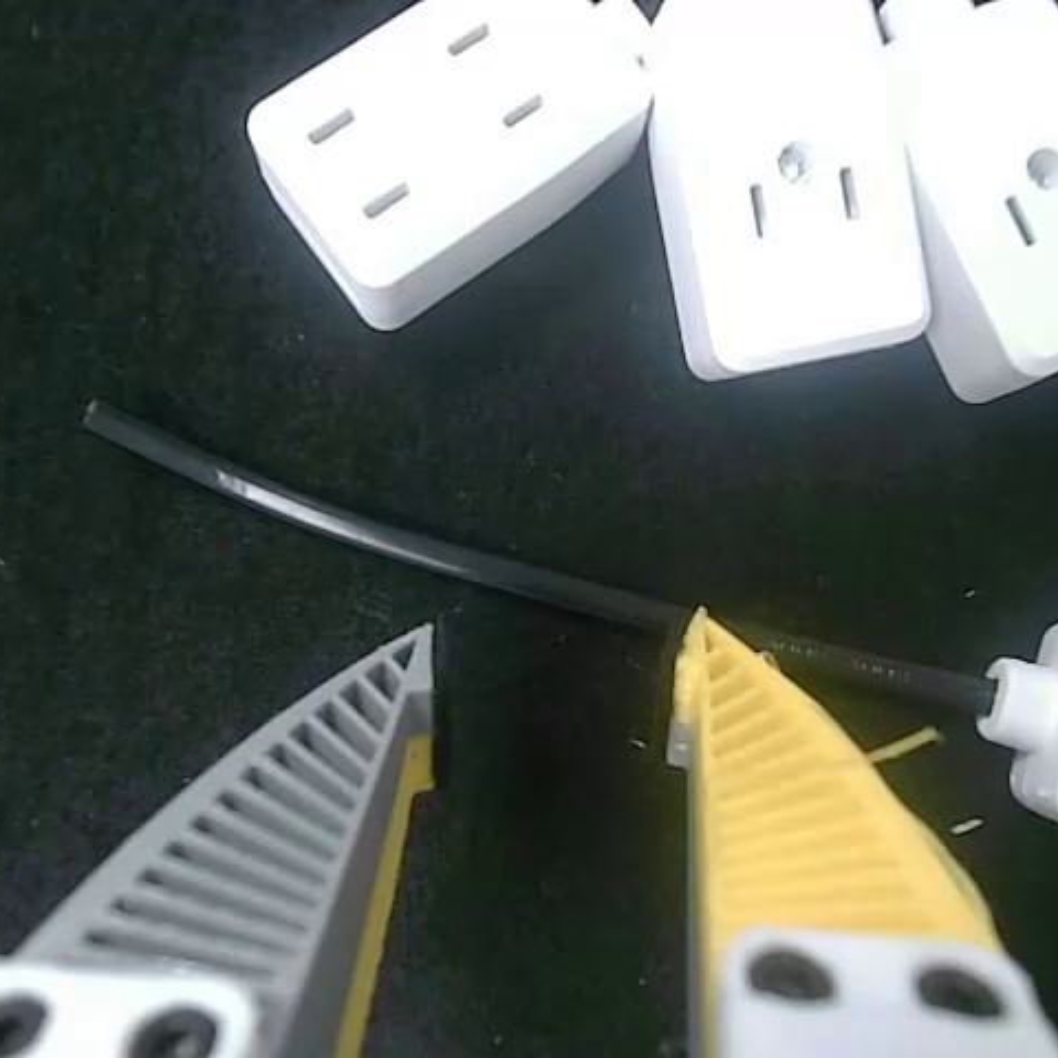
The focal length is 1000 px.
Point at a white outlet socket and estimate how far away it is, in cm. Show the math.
Location: (792, 241)
Edge pixels: (658, 195), (904, 154)
Apparent size = √((904 - 658)² + (195 - 154)²) = 249 px
Real size ≈ 3.1 cm
Distance = focal length × real size / apparent size = 1000 × 3.1 / 249 = 12.4 cm
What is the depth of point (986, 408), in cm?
14.6
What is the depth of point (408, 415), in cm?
14.5
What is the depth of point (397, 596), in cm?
14.3
